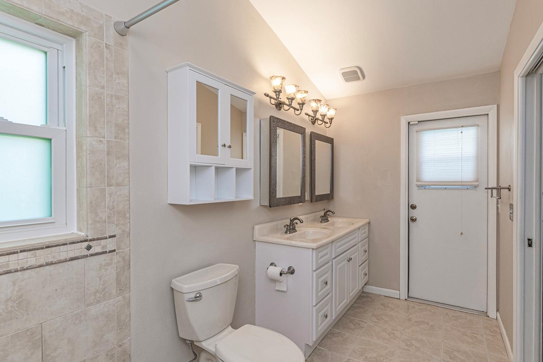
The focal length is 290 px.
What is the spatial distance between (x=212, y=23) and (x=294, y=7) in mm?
736

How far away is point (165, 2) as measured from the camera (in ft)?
4.16

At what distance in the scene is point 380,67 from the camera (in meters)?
2.87

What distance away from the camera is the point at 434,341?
93.3 inches

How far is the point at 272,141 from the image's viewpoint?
2477mm

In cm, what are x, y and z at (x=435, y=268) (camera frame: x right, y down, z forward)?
(176, 94, 306)

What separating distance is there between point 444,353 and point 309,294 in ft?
3.81

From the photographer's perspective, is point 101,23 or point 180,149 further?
point 180,149

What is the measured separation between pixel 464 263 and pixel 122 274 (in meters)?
3.06

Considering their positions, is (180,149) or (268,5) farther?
(268,5)

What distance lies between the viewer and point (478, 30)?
2260 mm

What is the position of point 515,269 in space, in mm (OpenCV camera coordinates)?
(1612, 586, 1863)

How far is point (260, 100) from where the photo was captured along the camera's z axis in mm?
2492

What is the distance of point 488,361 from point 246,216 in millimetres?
2078

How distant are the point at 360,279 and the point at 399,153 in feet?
4.65

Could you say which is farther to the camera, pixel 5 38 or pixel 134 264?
pixel 134 264

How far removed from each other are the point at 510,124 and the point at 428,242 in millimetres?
1488

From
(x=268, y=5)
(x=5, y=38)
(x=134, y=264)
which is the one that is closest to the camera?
(x=5, y=38)

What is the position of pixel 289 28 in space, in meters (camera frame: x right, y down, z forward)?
(0.17, -1.36, 2.57)

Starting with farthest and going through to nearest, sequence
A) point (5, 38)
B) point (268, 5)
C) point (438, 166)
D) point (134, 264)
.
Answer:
point (438, 166) → point (268, 5) → point (134, 264) → point (5, 38)

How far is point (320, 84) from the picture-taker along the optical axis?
3.32 metres

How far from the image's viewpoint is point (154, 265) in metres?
1.70

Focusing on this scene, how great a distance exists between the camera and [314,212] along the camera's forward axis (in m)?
3.28
